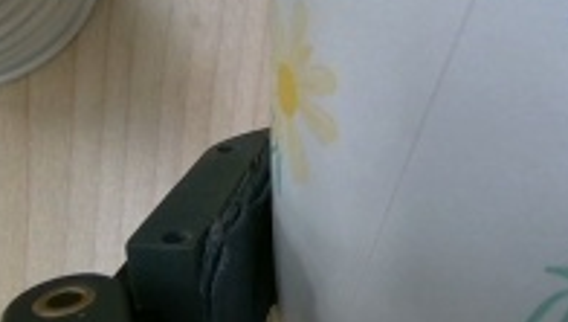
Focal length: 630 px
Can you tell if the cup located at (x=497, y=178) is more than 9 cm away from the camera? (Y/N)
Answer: N
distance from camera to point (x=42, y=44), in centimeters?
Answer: 17.3
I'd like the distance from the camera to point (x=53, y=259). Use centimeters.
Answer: 17.4
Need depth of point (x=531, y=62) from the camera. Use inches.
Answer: 1.8
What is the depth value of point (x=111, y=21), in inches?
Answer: 7.1
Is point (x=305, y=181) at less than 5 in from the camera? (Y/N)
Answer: Y
